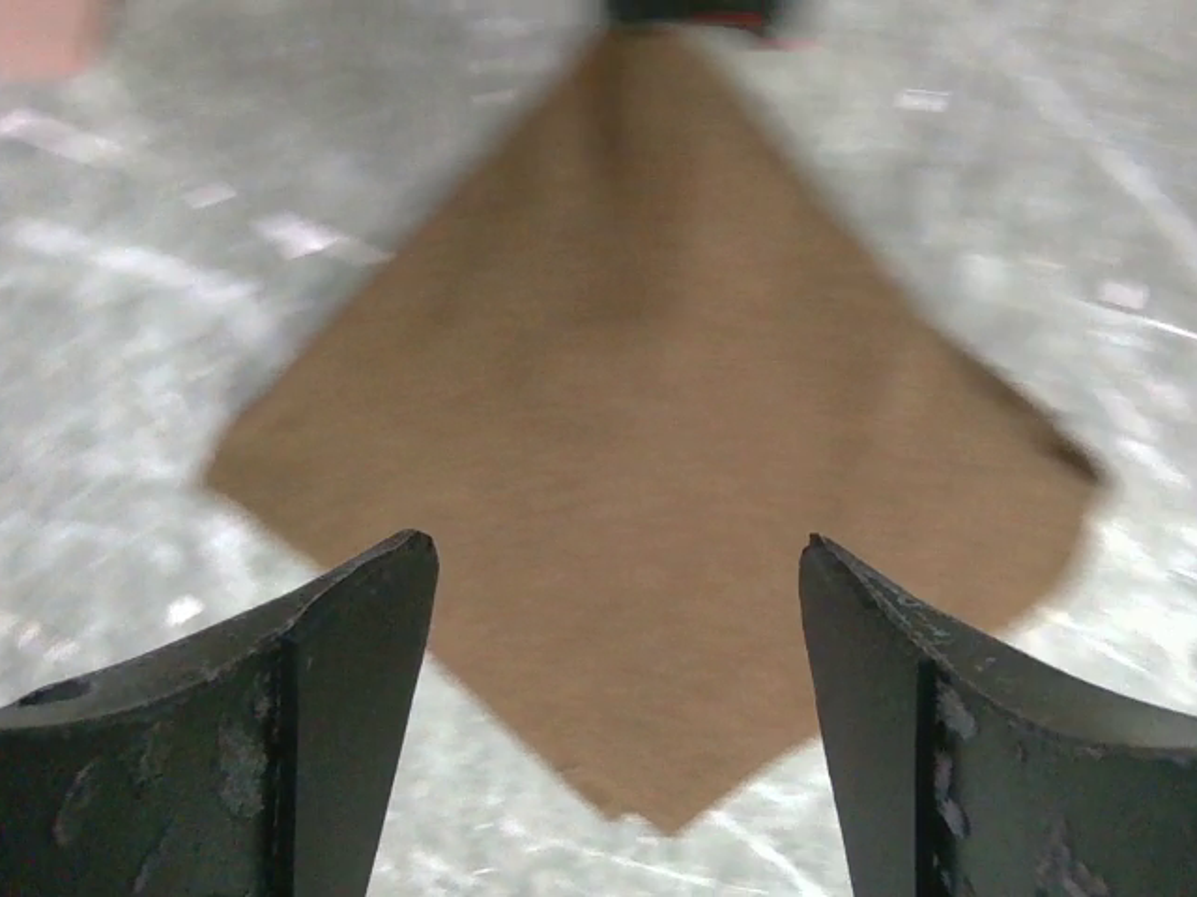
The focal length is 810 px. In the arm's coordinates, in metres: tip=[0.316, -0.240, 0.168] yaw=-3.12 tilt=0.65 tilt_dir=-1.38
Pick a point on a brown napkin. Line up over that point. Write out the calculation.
Brown napkin: at (629, 387)
Spot straight below the gripper: (683, 400)
Gap right in the picture ≈ -0.020 m
Gap up in the picture ≈ 0.004 m
Picture right, in the arm's axes = (cos(yaw), sin(yaw)) = (cos(-3.12), sin(-3.12)) = (-1.000, -0.022)
Picture up, in the arm's axes = (-sin(yaw), cos(yaw)) = (0.022, -1.000)
Move = gap right × picture right + gap up × picture up = -0.020 × (-1.000, -0.022) + 0.004 × (0.022, -1.000) = (0.020, -0.004) m
Target = tip + move = (0.316, -0.240) + (0.020, -0.004) = (0.336, -0.244) m
Distance to move = √(0.020² + (-0.004)²) = 0.02040 m
Lined up before moving (within 0.02 m)? 0.02040 ≥ 0.02, so no
